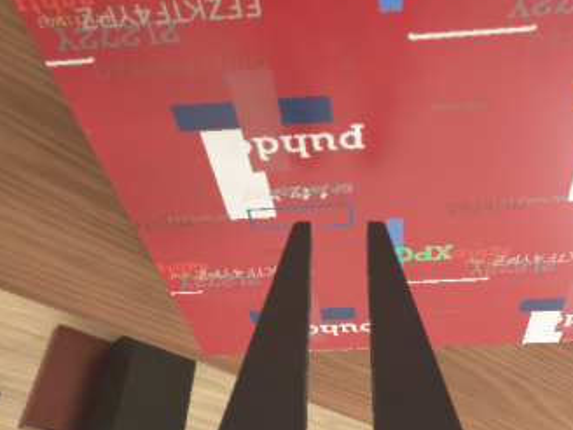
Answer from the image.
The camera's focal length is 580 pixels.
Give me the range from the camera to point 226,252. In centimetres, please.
approximately 17.3 centimetres
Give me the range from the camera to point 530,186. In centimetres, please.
approximately 14.4 centimetres
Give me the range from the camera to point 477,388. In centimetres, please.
approximately 30.2 centimetres
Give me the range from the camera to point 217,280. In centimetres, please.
approximately 18.5 centimetres
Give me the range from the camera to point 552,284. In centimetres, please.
approximately 17.8 centimetres
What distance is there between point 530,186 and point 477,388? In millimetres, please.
approximately 189 millimetres
